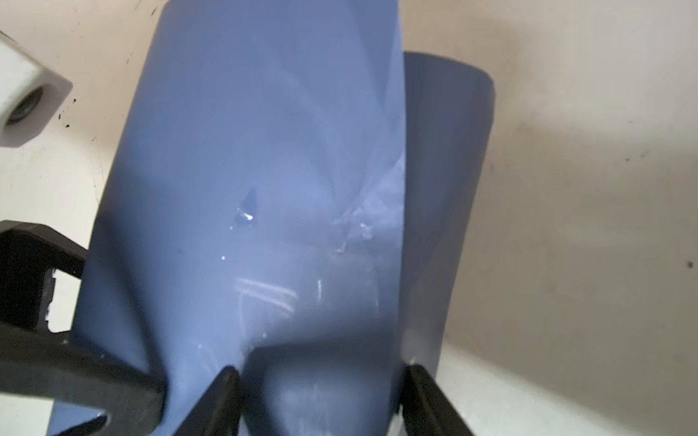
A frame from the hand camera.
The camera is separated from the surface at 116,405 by 9.7 centimeters.
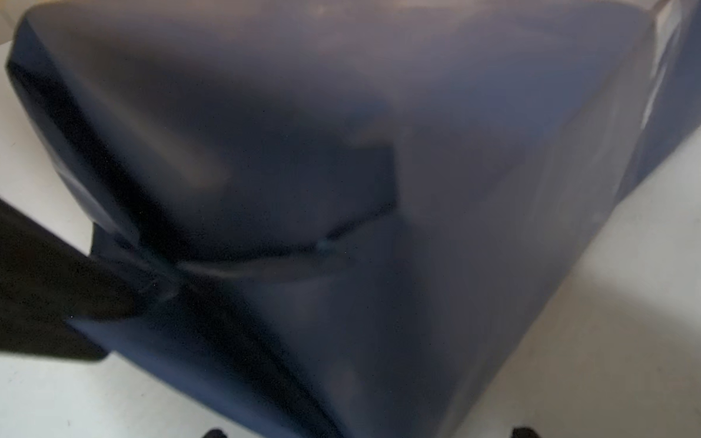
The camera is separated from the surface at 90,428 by 13.2 centimeters.
